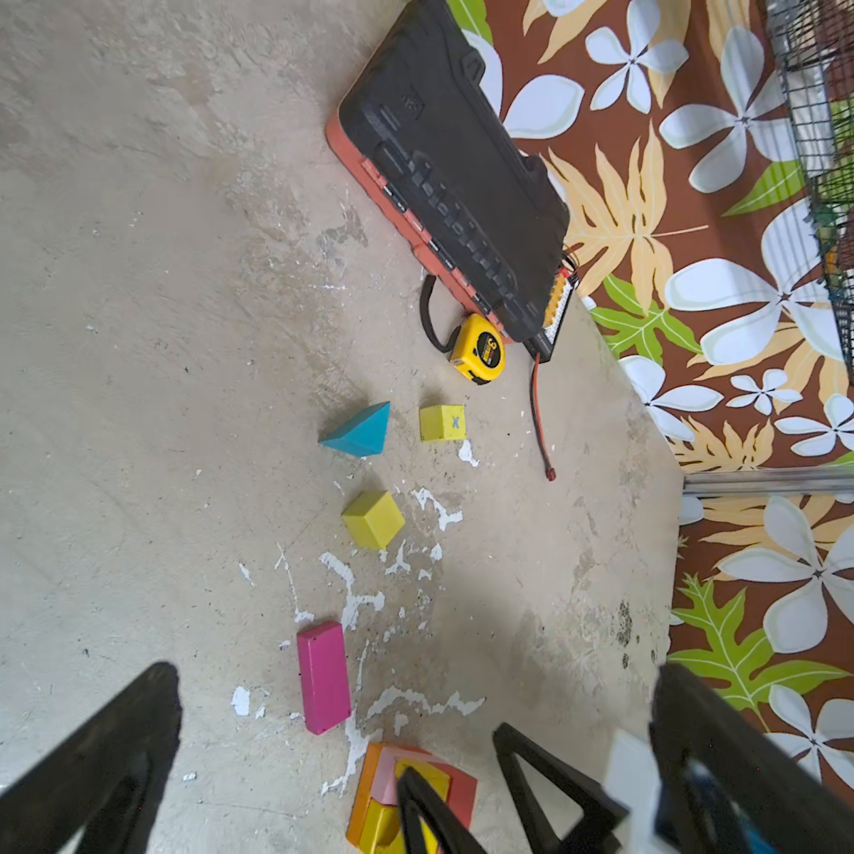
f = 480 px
Which of the yellow block @ [373, 520] or the tape measure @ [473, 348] leaves more empty space between itself and the bottom of the image?
the tape measure
Which way would you flick the tape measure, right or left from the camera's view, to widen its gap to the magenta brick @ [322, 650]?
right
Suppose a light puff of air blows the tape measure slightly toward the camera's right. Do the tape measure and the magenta brick @ [322, 650] end up further apart or closer together?
further apart
